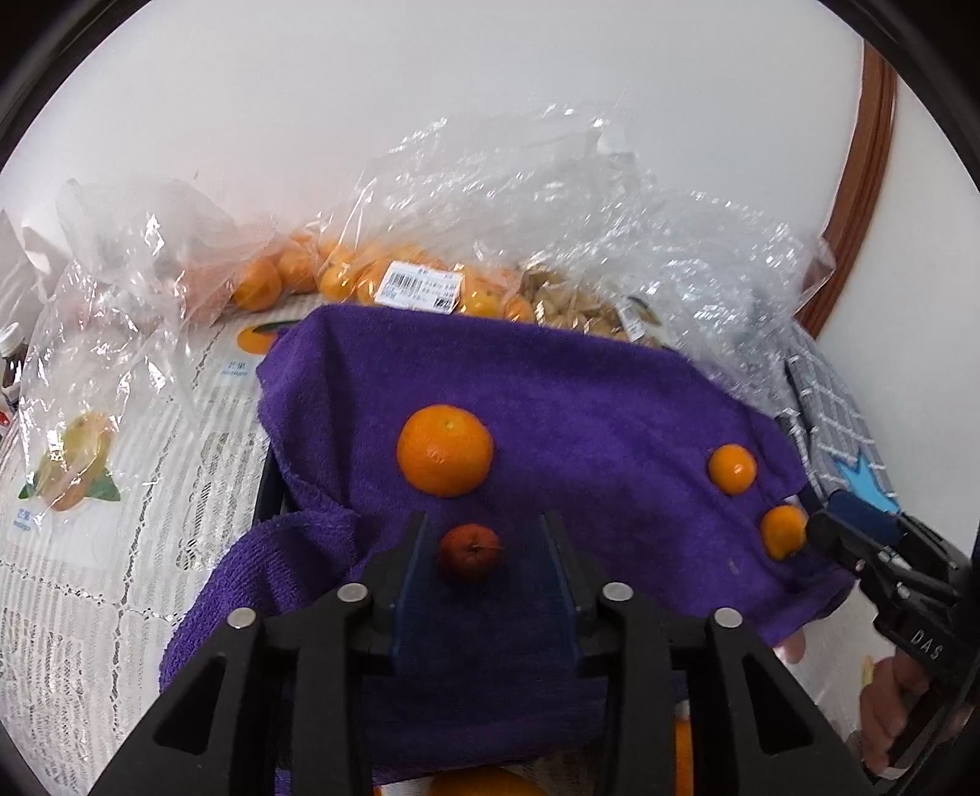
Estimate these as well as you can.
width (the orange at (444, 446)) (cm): 4.0
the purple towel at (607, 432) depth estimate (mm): 224
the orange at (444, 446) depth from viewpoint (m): 0.149
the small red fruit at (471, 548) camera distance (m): 0.129
